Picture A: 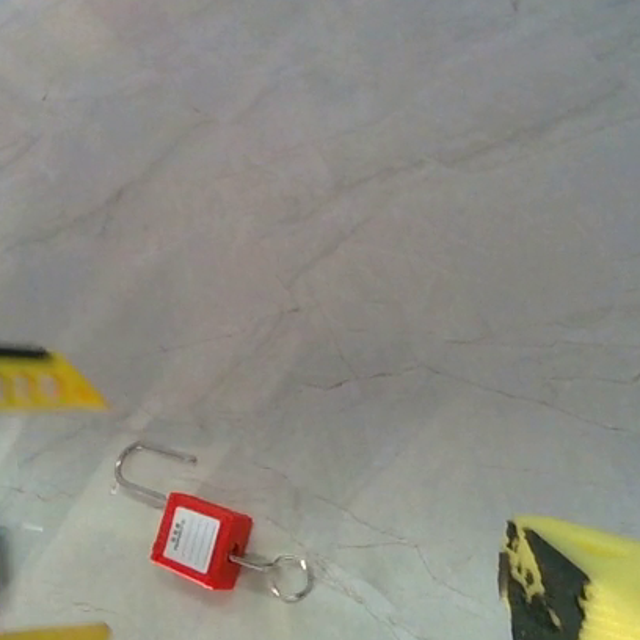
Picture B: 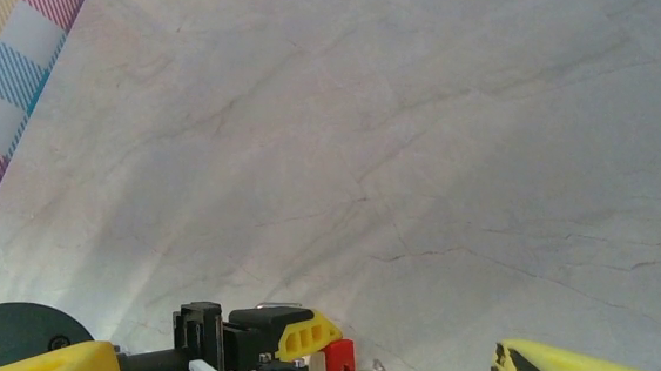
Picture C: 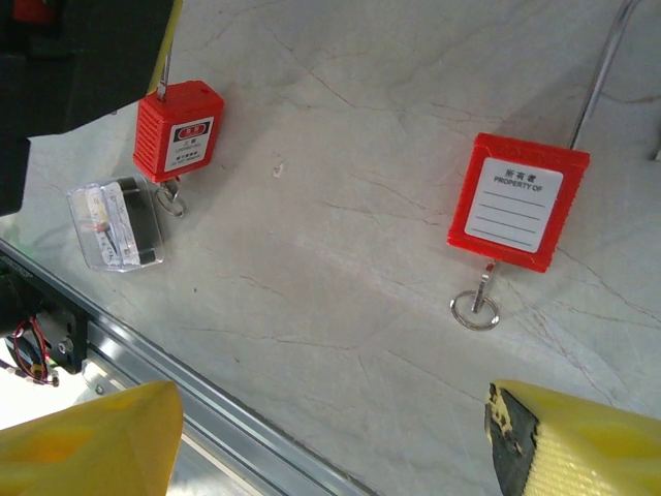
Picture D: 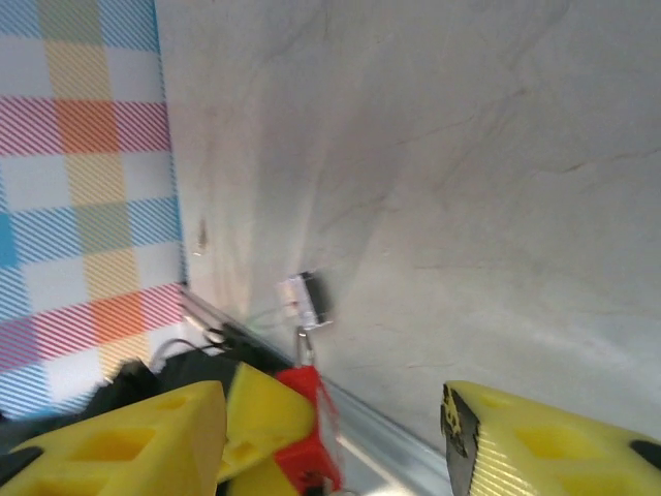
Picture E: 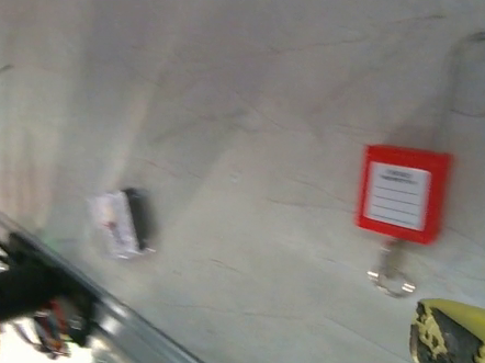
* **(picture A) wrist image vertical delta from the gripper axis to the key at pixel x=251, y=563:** Down: 184 mm
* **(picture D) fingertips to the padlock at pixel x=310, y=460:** Left: 8 mm, down: 80 mm, forward: 44 mm
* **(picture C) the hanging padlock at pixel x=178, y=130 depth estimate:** 202 mm
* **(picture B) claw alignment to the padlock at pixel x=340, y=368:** Right: 24 mm, down: 149 mm
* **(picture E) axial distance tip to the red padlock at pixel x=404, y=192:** 118 mm
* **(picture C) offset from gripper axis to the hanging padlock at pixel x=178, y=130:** Left: 76 mm, up: 37 mm
